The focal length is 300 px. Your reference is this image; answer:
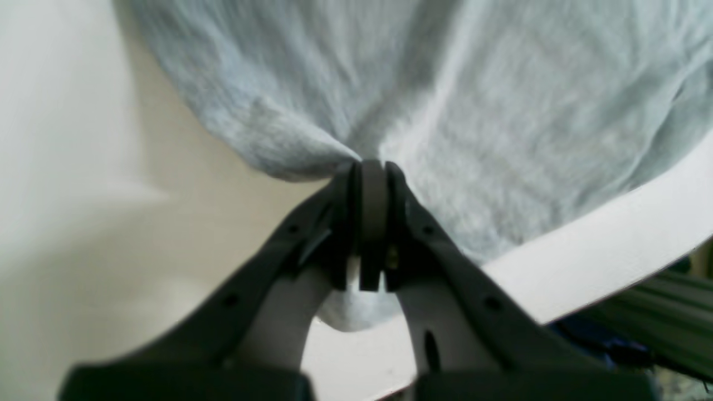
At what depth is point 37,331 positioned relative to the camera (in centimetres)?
15.8

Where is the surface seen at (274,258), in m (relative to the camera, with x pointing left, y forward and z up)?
(0.022, 0.074, -0.014)

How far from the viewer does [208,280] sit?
163mm

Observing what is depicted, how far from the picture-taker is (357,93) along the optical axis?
147 mm

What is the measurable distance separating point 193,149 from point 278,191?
0.158 feet

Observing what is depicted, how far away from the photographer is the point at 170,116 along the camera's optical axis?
0.153 metres

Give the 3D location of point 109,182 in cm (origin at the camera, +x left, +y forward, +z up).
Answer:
(12.9, 15.3, 1.1)

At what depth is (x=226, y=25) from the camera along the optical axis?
131mm

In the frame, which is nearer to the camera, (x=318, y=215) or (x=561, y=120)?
(x=318, y=215)

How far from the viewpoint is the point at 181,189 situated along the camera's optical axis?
0.158 metres

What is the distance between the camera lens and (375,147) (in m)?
0.145

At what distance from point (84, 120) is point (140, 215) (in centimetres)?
5.2

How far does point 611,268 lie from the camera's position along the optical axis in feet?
0.673

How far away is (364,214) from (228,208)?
9.8cm

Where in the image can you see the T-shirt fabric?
[445,99]

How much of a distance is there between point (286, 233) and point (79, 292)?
15.3 centimetres

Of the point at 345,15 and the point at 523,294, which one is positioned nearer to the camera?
the point at 345,15

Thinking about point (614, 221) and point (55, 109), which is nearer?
point (55, 109)
